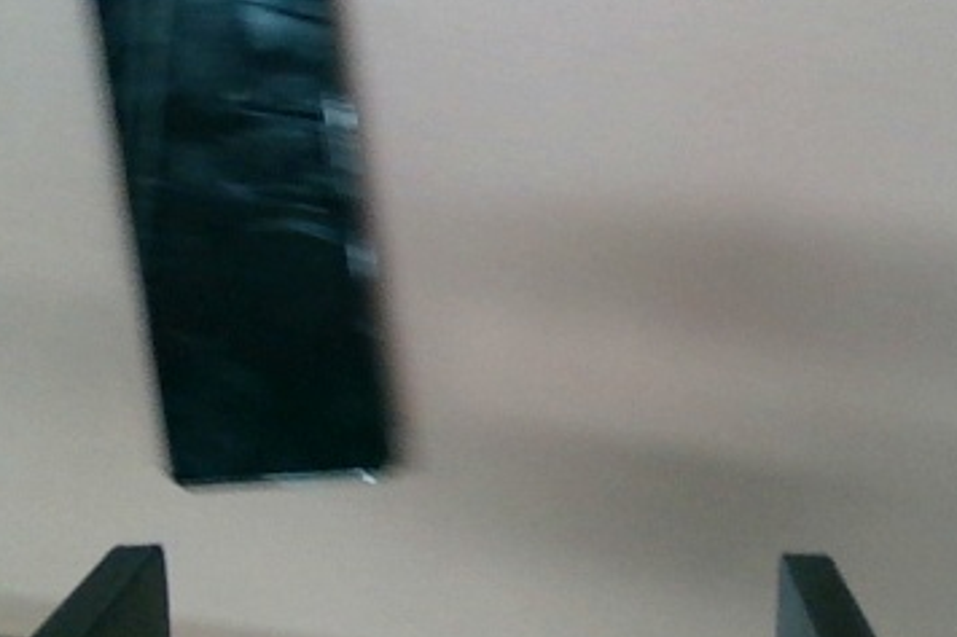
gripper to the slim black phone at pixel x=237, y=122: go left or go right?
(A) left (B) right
A
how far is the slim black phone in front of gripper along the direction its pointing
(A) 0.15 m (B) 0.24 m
A
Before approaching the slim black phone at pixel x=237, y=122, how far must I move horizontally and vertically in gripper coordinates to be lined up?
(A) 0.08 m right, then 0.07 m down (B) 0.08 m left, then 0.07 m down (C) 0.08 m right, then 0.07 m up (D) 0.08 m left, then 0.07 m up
D
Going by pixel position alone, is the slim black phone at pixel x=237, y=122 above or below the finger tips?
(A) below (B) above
B
